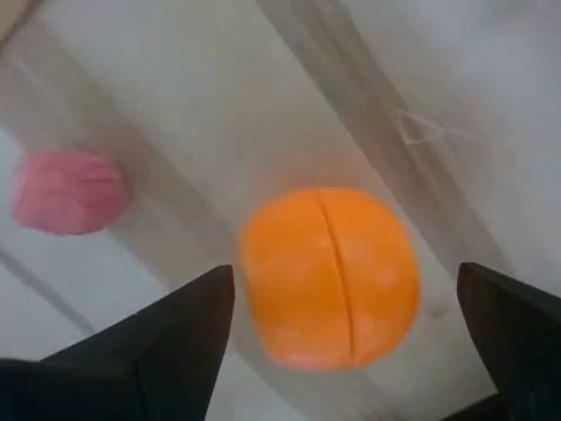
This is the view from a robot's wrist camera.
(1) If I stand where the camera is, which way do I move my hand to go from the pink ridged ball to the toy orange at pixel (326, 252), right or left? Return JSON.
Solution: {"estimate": "right"}
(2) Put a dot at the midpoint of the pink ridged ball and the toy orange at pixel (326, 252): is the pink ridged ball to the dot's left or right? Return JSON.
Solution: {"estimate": "left"}
